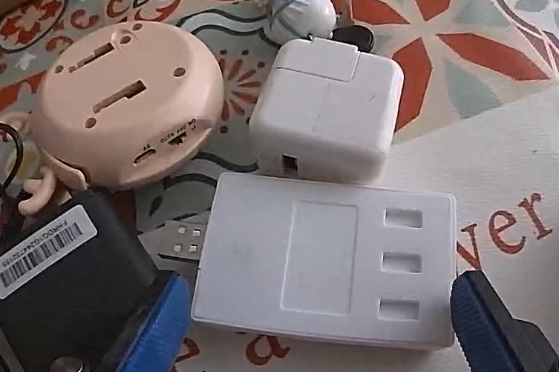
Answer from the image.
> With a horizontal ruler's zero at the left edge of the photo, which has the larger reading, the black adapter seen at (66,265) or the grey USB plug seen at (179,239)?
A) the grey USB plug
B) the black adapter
A
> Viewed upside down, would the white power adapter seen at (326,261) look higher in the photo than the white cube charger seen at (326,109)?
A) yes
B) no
A
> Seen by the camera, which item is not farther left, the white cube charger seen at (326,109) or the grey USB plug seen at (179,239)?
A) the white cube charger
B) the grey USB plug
A
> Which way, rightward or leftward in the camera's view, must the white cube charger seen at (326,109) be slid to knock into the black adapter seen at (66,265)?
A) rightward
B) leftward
B
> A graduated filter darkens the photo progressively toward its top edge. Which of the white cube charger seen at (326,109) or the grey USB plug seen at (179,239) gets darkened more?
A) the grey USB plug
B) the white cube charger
B
